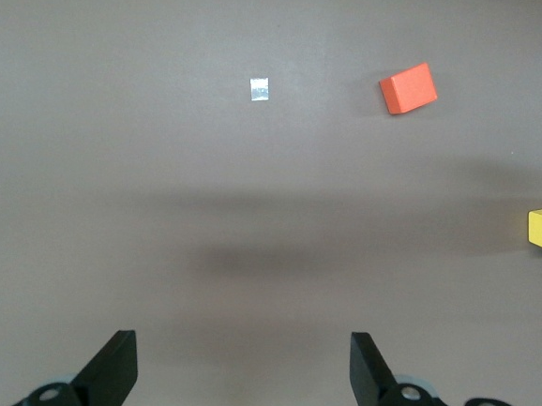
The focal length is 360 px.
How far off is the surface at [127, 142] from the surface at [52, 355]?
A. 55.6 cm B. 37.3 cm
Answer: B
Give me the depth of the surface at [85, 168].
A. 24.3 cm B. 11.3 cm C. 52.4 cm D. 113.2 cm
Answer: C
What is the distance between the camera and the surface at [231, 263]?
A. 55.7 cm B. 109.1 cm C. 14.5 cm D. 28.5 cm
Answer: A
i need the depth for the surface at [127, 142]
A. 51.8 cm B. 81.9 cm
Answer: A
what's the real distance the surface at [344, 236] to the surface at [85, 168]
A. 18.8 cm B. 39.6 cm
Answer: B
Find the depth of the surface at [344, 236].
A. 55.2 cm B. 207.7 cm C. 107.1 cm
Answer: A
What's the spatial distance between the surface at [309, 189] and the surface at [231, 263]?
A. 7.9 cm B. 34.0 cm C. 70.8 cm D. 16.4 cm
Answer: D
